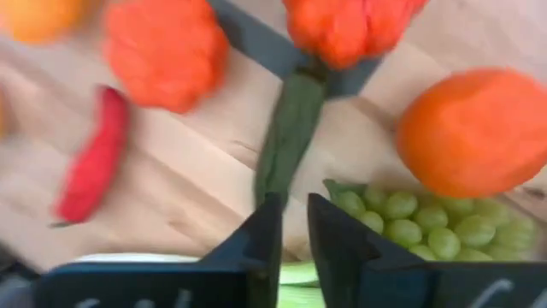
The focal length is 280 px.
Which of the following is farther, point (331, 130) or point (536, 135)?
point (331, 130)

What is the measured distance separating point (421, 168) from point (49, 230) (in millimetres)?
351

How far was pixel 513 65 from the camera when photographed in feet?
0.592

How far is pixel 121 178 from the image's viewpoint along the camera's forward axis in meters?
0.256

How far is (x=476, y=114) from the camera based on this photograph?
0.447 ft

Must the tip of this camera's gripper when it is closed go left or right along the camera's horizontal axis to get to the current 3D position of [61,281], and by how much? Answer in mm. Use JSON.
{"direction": "left", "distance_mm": 37}

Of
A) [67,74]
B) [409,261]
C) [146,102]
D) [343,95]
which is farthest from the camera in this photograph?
[67,74]

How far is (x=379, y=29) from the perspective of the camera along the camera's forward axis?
14.2cm

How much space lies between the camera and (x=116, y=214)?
26.8 centimetres

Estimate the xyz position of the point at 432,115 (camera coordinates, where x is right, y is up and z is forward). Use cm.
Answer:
(8.7, 2.2, 14.7)

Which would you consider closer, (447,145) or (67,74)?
(447,145)

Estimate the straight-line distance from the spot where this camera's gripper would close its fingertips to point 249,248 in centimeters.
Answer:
4.9

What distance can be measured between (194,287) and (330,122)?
0.620 feet

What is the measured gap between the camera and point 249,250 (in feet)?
0.204

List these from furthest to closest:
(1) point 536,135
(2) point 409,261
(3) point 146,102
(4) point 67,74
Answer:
1. (4) point 67,74
2. (3) point 146,102
3. (1) point 536,135
4. (2) point 409,261

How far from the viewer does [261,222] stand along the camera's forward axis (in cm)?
7.8

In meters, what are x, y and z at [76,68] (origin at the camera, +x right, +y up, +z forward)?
(-0.166, 0.076, 0.235)

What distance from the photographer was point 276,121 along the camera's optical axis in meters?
0.190

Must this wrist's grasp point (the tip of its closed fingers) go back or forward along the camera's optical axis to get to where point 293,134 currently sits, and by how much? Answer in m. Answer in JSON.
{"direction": "forward", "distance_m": 0.079}

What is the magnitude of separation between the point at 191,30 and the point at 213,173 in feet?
0.386

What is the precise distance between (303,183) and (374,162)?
0.189 ft

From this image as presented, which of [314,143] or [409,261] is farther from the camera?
[314,143]

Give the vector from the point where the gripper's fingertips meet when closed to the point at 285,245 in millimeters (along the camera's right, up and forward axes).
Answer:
(2, -59, 135)

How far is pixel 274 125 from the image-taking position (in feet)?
0.630

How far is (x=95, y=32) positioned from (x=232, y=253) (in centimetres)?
24.4

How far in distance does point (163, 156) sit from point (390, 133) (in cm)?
18.7

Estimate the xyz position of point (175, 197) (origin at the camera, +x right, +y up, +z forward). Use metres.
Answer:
(-0.086, -0.036, 0.251)
